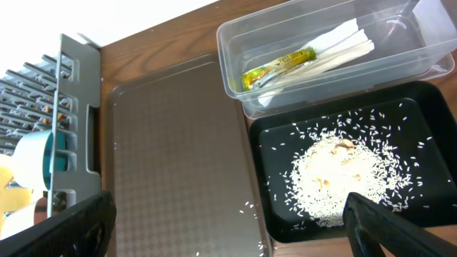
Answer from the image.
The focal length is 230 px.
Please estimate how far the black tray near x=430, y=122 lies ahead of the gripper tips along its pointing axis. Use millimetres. About 237 millimetres.
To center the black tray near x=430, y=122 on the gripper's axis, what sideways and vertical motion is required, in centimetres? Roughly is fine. Right: 30 centimetres / down: 6 centimetres.
